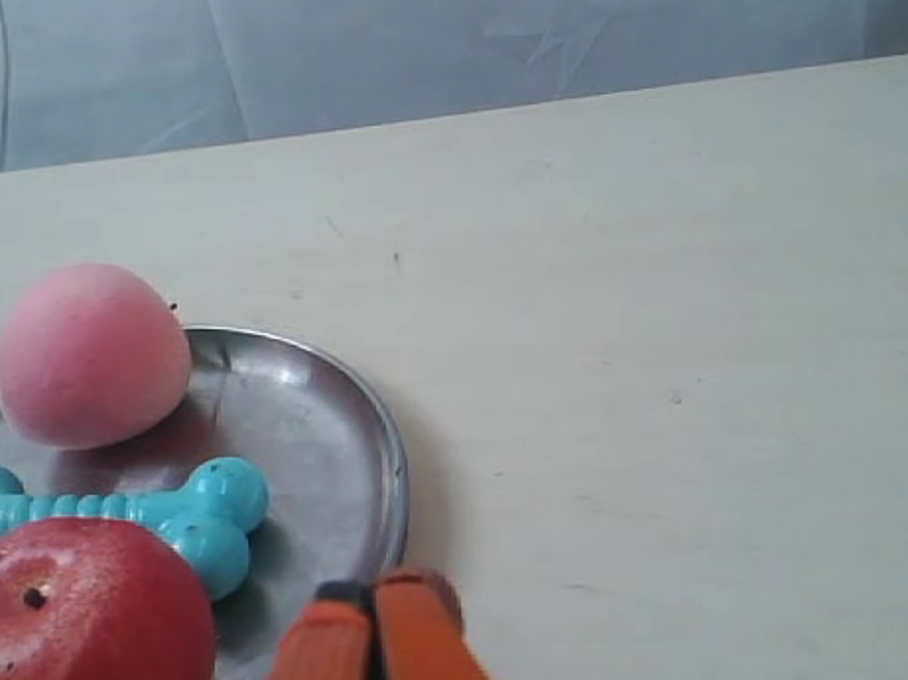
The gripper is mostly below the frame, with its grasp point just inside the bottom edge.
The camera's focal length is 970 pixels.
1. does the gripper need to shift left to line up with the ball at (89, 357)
yes
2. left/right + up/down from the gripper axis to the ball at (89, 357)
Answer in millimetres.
108 left and 46 down
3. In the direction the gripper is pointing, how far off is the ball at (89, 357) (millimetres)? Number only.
256
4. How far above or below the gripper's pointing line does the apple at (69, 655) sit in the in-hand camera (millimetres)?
74 down
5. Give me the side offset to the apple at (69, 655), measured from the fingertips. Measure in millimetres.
75 left
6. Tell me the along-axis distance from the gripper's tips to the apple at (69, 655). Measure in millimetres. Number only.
105
